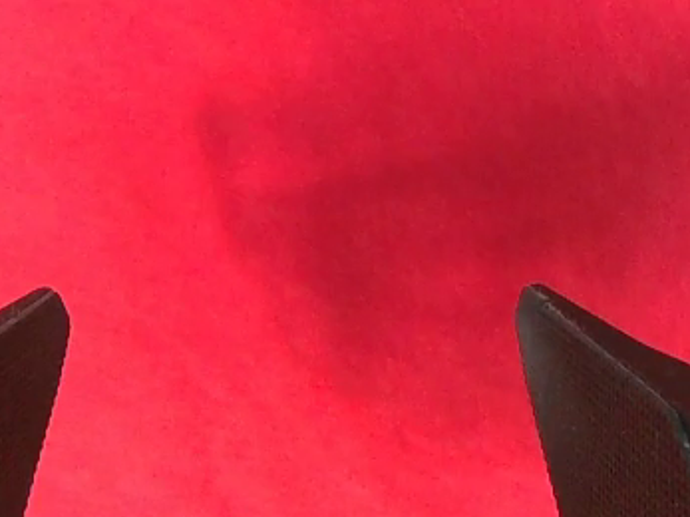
* **the spot at (323, 478) depth from viewpoint (centimetres):** 22
* **3D dist the spot at (217, 132) to the spot at (545, 162) (centimetres):** 8
* **distance from the spot at (486, 287) to the spot at (323, 478) (centimetres):** 8
